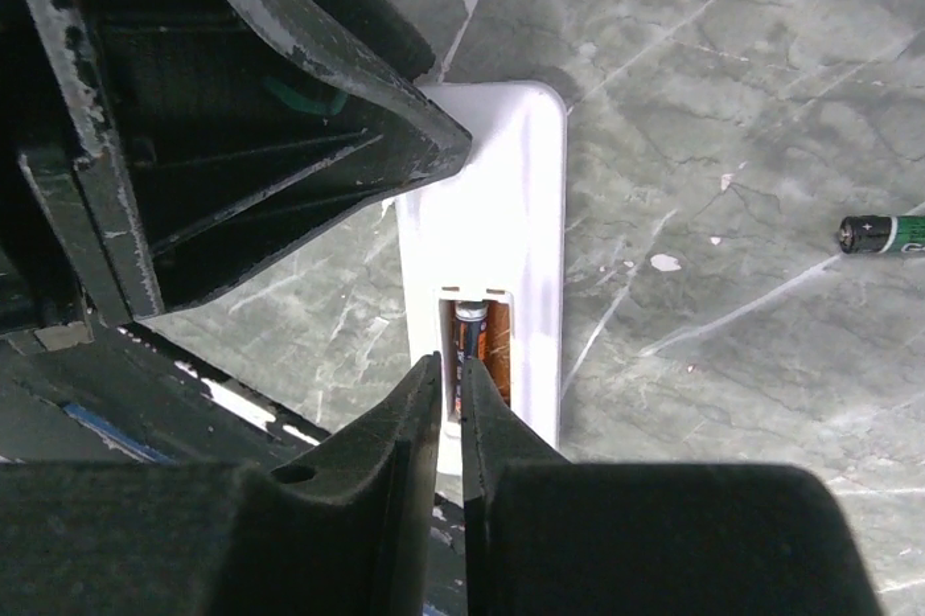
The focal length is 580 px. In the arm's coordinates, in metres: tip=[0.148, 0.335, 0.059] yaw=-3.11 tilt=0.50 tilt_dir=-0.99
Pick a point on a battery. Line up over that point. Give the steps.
Battery: at (871, 233)
Spot straight below the gripper: (477, 320)
Offset right in the picture ≈ 0.101 m
Offset up in the picture ≈ 0.033 m
Picture right, in the arm's axes = (cos(yaw), sin(yaw)) = (cos(-3.11), sin(-3.11)) = (-1.000, -0.032)
Picture up, in the arm's axes = (-sin(yaw), cos(yaw)) = (0.032, -1.000)
Move = offset right * picture right + offset up * picture up = 0.101 * (-1.000, -0.032) + 0.033 * (0.032, -1.000) = (-0.100, -0.036) m
Target = tip + move = (0.148, 0.335) + (-0.100, -0.036) = (0.048, 0.299) m
Length of the move = sqrt((-0.100)^2 + (-0.036)^2) = 0.106 m
Lined up to begin with (within 0.02 m)? 0.106 >= 0.02, so no
